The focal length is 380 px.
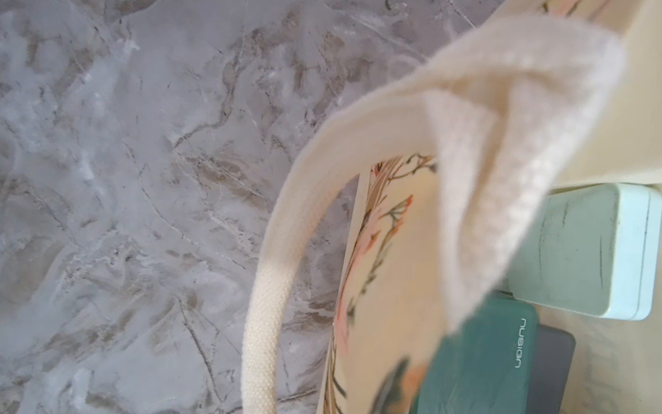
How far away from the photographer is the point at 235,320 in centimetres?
32.9

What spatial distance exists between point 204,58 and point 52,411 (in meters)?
0.297

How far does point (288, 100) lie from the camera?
36.7cm

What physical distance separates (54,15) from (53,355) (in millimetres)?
252

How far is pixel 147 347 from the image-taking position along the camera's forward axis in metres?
0.319

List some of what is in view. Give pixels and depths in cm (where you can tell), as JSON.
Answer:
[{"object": "dark grey flat slab", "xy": [551, 388]}, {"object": "pale mint hard case", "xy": [594, 248], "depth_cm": 16.5}]

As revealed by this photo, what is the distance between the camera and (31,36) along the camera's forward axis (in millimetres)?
350

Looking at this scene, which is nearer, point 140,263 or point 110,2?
point 140,263

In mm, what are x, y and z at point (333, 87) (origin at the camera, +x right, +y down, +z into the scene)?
(5, -100, 375)

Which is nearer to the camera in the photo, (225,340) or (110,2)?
(225,340)

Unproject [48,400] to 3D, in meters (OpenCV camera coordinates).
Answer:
(-0.221, 0.144, 0.305)

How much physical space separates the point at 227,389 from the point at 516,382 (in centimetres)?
23.9

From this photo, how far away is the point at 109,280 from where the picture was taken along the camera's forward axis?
1.065 ft

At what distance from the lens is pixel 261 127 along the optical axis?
0.361 m

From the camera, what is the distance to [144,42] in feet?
1.182

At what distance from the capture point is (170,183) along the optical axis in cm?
34.3

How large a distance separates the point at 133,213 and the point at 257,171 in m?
0.105
